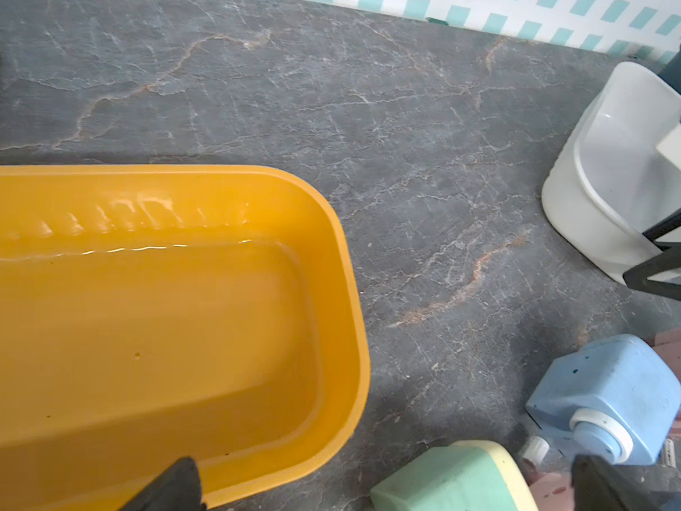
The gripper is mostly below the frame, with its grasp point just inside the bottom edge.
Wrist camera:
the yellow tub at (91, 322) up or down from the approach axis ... down
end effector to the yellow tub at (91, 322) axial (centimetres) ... 12
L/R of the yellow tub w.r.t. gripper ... left
